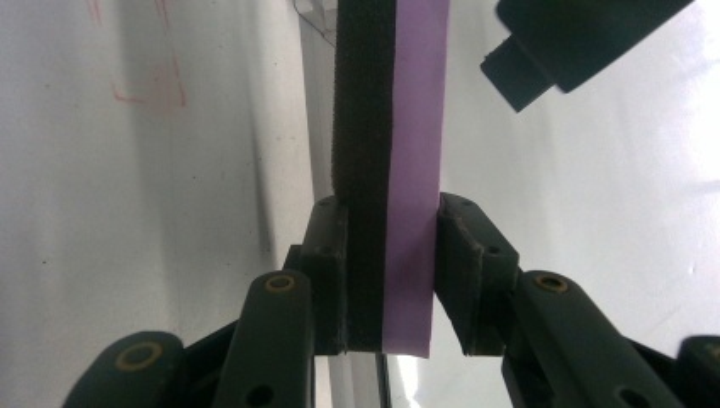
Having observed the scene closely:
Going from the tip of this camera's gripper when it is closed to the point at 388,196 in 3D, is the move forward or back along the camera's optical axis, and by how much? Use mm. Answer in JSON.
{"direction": "back", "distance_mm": 28}

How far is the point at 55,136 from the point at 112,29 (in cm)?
3.7

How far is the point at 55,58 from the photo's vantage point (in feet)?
0.297

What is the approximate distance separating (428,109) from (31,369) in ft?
0.339

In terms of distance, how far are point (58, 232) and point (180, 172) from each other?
0.039 m

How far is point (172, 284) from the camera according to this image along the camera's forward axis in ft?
0.364

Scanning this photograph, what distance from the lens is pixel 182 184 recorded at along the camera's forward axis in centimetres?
11.9

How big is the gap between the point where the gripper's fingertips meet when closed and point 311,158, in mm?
89

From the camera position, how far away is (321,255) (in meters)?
0.072

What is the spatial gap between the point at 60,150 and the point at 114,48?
3.5 cm

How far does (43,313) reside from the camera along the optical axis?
8.2 cm

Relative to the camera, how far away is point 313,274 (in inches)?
2.84

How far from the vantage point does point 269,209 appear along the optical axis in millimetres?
155

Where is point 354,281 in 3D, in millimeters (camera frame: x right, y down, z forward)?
(-1, 19, 90)

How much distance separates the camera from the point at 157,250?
108 mm

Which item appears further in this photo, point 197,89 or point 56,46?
point 197,89

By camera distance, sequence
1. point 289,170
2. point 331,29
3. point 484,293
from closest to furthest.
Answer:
point 484,293 → point 289,170 → point 331,29

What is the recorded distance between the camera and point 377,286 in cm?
8.9

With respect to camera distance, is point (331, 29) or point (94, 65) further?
point (331, 29)

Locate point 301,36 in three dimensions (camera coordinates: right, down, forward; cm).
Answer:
(-3.1, -8.9, 19.6)

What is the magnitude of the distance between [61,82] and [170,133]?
0.100 feet

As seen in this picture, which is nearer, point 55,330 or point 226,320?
point 55,330

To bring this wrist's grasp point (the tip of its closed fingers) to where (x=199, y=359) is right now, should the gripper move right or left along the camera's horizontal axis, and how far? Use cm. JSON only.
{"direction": "left", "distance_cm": 3.7}

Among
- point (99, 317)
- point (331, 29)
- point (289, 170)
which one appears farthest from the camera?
point (331, 29)

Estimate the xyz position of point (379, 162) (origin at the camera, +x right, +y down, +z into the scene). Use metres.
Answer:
(0.005, -0.009, 0.085)

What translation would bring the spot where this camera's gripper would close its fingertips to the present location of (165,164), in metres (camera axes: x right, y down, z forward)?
(-0.069, -0.019, 0.002)

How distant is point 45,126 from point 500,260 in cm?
10.7
